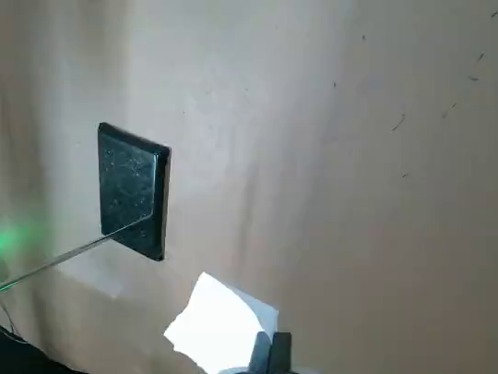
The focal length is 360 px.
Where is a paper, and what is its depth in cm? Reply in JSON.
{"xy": [221, 320], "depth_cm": 16.8}
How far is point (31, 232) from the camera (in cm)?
76.2
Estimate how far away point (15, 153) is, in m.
0.687
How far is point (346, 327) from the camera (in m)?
0.527
